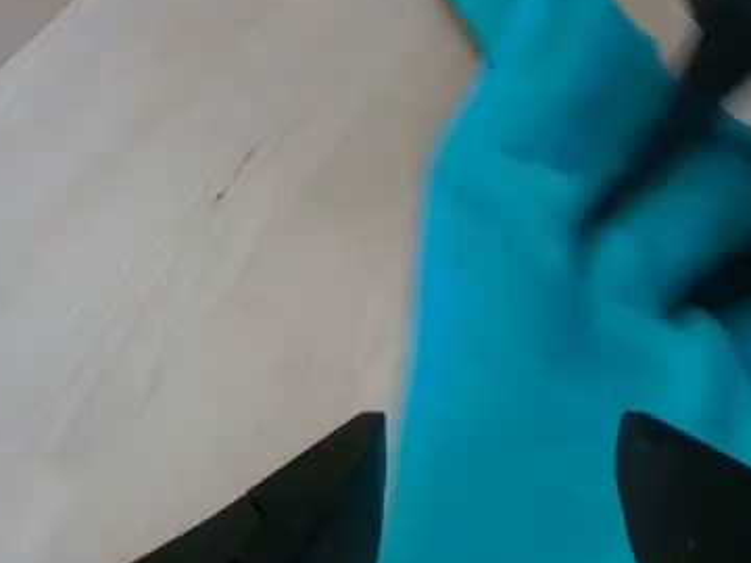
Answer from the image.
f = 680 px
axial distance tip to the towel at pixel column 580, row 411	8.8 centimetres
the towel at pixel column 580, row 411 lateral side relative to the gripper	right
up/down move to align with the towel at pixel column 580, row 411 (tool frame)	down: 3.6 centimetres
